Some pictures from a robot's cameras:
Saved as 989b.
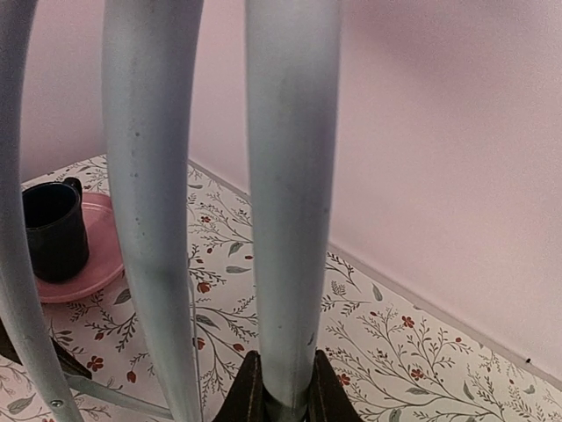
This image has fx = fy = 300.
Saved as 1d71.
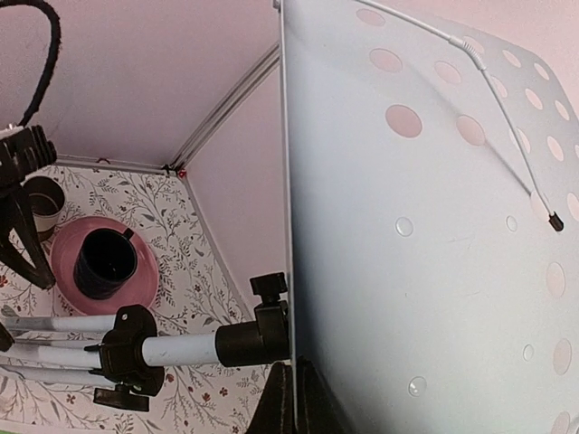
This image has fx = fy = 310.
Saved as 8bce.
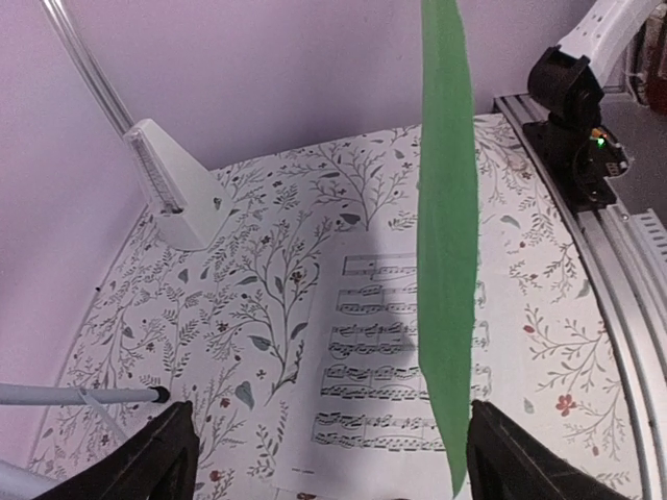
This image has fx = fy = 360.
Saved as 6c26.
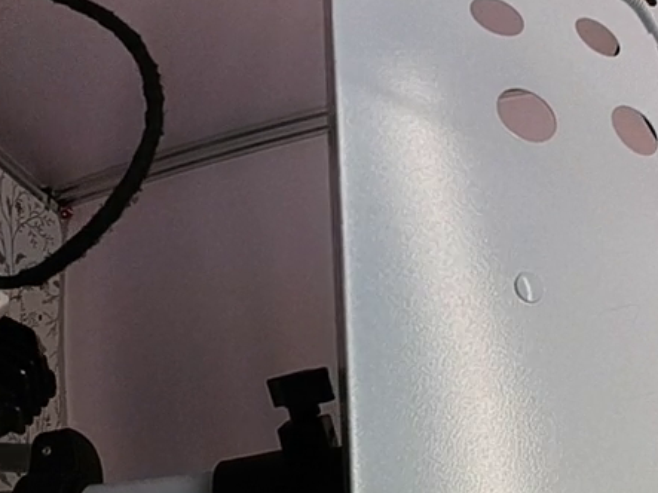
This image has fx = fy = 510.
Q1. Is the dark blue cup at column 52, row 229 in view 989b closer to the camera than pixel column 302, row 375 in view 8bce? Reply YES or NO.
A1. YES

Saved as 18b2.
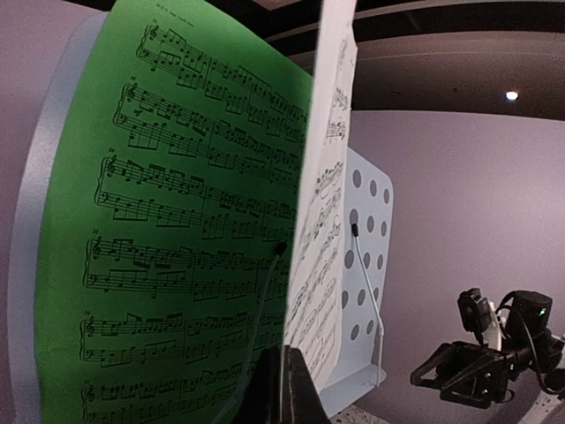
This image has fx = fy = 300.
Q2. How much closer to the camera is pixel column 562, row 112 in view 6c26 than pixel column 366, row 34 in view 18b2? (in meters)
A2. 2.086m

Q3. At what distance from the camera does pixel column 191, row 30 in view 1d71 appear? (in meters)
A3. approx. 0.483m

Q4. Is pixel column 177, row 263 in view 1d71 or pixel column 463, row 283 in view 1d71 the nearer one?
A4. pixel column 463, row 283 in view 1d71

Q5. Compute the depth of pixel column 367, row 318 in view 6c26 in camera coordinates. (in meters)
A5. approx. 0.108m

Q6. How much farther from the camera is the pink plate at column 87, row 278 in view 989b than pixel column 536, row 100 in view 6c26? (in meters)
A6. 0.147m

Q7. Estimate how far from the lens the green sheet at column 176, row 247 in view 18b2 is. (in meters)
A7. approx. 0.159m

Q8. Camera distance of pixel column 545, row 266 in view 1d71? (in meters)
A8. approx. 0.125m

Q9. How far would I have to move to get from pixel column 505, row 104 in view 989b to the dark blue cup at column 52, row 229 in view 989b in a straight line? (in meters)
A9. approx. 0.492m

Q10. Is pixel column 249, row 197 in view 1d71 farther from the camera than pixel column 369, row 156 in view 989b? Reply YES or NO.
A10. YES

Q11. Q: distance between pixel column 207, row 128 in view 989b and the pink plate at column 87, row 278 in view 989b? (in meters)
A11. approx. 0.351m

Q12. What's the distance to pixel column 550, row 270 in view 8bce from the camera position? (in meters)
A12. approx. 0.316m

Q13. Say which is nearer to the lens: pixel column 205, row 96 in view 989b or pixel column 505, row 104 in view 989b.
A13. pixel column 505, row 104 in view 989b

